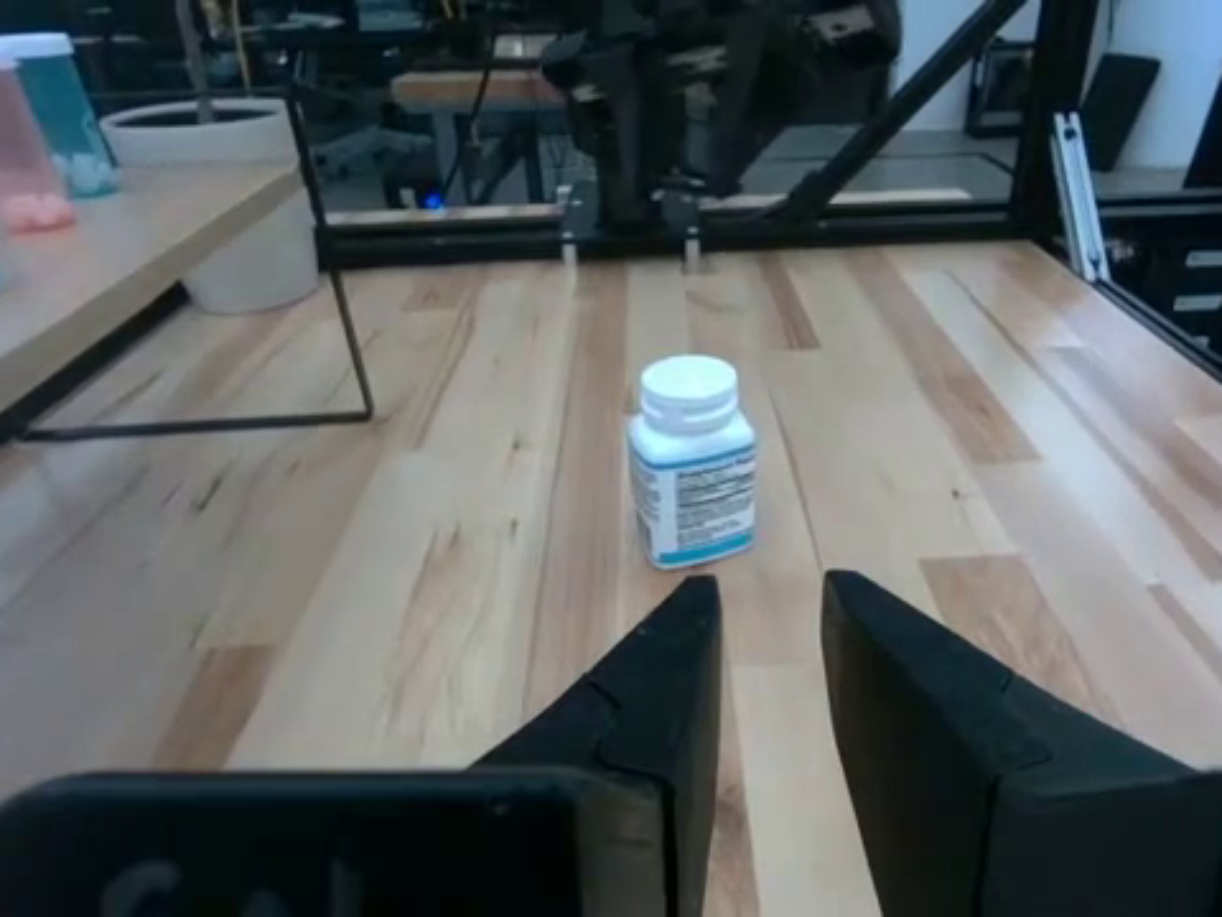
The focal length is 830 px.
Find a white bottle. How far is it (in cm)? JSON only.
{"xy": [693, 444], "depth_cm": 33.3}
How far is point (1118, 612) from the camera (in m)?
0.333
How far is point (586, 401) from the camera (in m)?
0.503
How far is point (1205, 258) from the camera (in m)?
0.767
